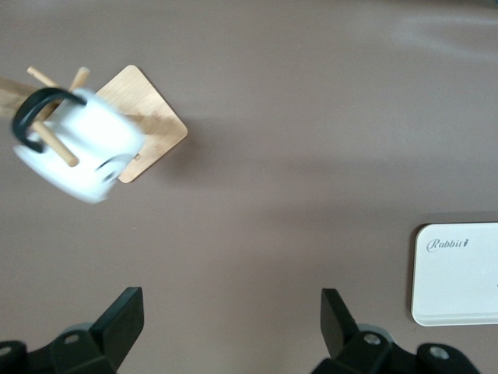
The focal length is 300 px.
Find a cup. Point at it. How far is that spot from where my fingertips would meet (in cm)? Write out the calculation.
Where the fingertips would meet: at (232, 304), depth: about 16.4 cm
Cup: at (101, 136), depth: about 29.1 cm
Forward = object depth - fingertip depth = 29.1 - 16.4 = 12.7 cm
Right of the fingertips: about -13.5 cm
Down from the fingertips: about -11.4 cm
Total distance = sqrt(forward^2 + right^2 + down^2) = sqrt(12.7^2 + (-13.5)^2 + (-11.4)^2) = 21.8 cm
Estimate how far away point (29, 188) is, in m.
0.575
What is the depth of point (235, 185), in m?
0.589
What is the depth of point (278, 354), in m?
0.638
